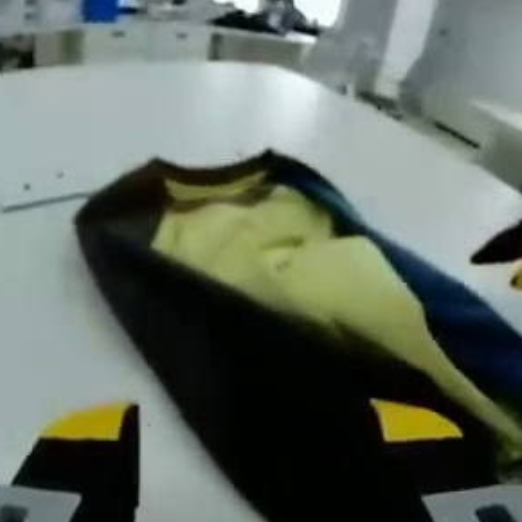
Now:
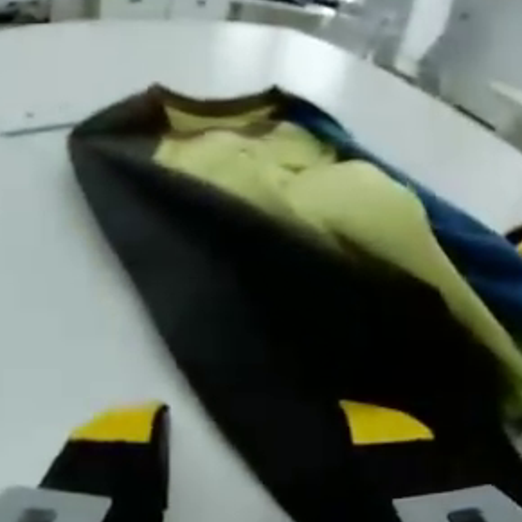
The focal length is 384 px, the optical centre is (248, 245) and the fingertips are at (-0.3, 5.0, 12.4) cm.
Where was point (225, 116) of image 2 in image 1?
[222, 183]
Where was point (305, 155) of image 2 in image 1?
[301, 223]
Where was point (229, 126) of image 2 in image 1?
[226, 196]
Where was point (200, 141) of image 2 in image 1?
[200, 216]
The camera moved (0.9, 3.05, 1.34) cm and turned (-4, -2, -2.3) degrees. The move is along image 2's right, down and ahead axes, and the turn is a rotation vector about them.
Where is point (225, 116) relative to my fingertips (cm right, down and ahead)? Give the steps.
Match in image 1: (222, 183)
Lens distortion: too large to triangulate
Estimated depth ≈ 30.9 cm
Right of the camera ≈ -1.9 cm
Down from the camera ≈ -10.9 cm
Offset = (right, down, depth) - fingertips = (-1.9, -10.9, 30.9) - (-0.3, 5.0, 12.4) = (-1.6, -15.9, 18.5) cm
Between the fingers? no
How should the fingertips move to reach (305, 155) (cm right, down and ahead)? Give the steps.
Match in image 1: (301, 223)
Lens distortion: small
Corrected for the turn = (301, 223) rotated by (4, 2, 2.3) degrees = (317, 198)
Parallax in y = 198 - 155 = 43 px
Pixels from centre = 198 - 245 = -47 px
Depth = (focal length * move down - pixels from centre * move ahead) / parallax = (384 * 3.05 - (-47) * 1.34) / 43 = (1171.2 - (-62.98)) / 43 = 1234.18 / 43 = 28.7 cm
Right of the camera ≈ 4.4 cm
Down from the camera ≈ -6.9 cm
Offset = (right, down, depth) - fingertips = (4.4, -6.9, 28.7) - (-0.3, 5.0, 12.4) = (4.7, -11.9, 16.3) cm
Between the fingers? no
